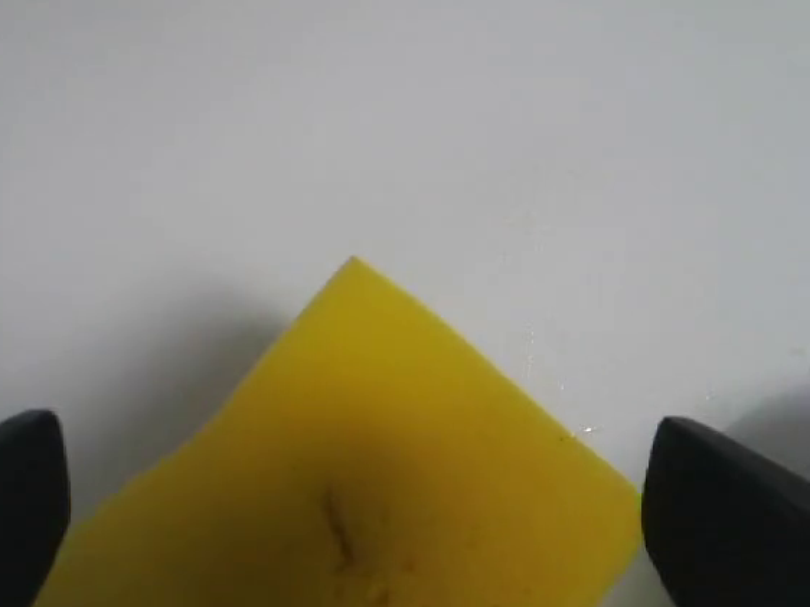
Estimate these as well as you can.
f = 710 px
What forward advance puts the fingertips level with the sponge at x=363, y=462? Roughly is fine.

around 4 centimeters

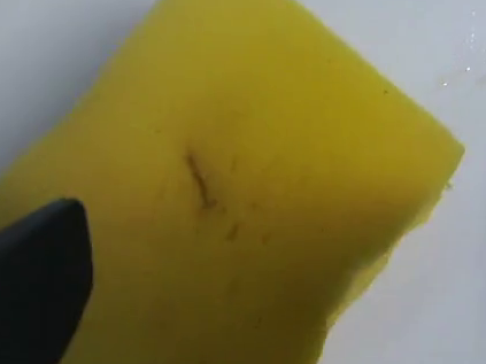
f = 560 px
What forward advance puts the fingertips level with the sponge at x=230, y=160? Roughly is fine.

around 3 centimeters

